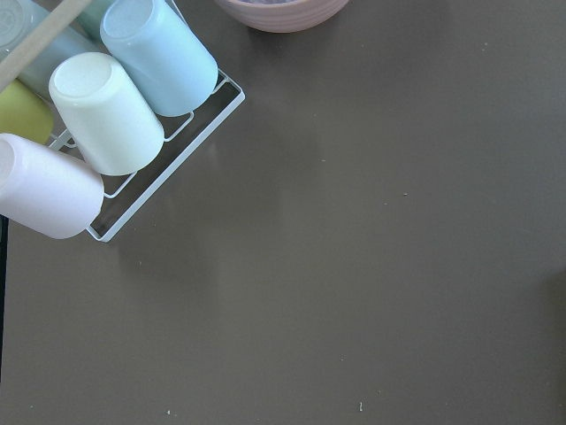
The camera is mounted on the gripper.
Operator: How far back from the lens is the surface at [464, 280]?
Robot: 13.9 inches
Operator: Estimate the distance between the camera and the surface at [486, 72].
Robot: 15.4 inches
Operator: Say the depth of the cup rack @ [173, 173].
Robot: 16.1 inches
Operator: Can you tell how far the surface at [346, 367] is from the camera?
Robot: 13.9 inches
